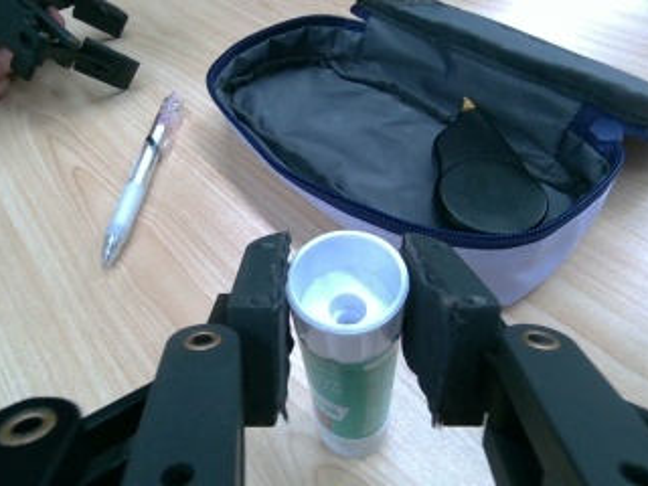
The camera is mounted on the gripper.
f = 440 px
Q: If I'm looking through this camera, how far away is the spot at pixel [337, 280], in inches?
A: 3.6 in.
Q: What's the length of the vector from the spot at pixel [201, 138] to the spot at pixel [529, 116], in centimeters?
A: 19.2 cm.
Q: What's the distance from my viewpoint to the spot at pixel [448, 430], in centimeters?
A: 16.1 cm.
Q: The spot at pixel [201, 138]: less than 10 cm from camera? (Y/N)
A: N.
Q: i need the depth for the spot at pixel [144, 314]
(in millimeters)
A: 200 mm.
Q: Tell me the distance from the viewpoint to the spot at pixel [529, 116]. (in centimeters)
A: 22.8 cm.
